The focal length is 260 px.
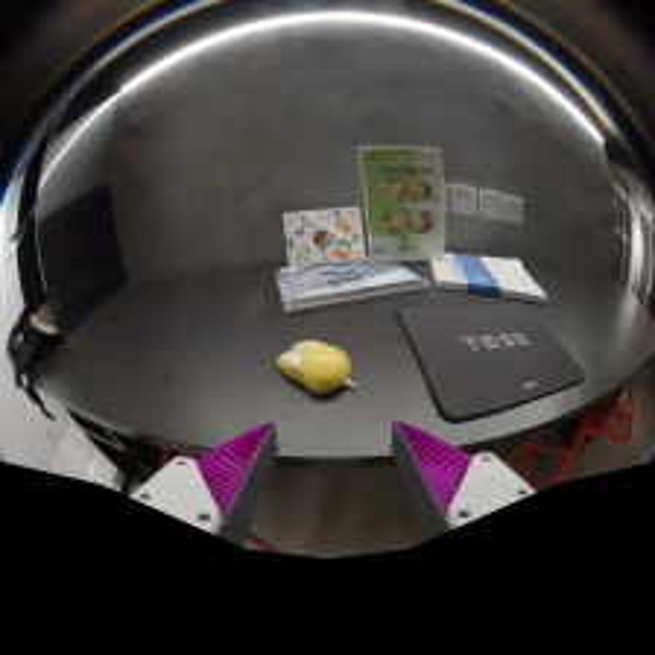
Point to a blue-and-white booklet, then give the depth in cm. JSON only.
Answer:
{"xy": [489, 276], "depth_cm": 52.0}

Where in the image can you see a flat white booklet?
(352, 282)

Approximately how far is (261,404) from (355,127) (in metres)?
0.700

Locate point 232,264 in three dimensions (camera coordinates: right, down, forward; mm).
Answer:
(-300, -195, 751)

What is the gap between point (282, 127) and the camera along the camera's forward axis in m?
0.537

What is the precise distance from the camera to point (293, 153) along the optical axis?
581mm

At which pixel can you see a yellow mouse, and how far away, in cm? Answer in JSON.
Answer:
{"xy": [314, 366], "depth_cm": 28.0}

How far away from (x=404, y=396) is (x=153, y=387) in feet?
1.115

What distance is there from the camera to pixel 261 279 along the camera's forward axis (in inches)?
24.68

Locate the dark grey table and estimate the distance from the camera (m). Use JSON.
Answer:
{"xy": [176, 346], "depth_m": 0.386}

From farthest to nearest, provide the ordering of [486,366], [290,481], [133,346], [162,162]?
[290,481]
[162,162]
[133,346]
[486,366]

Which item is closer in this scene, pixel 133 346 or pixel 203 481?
pixel 203 481

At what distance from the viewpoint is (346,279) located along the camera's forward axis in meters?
0.557

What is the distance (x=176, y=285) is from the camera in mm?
665

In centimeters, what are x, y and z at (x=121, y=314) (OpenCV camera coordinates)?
(-56.9, -3.4, 52.9)

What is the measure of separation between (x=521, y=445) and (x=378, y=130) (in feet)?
4.937

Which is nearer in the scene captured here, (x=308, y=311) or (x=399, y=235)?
(x=308, y=311)

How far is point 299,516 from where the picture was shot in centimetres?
99.1

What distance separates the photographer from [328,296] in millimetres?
472

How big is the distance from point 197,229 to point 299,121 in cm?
45.3

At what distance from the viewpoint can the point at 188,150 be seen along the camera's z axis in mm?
554
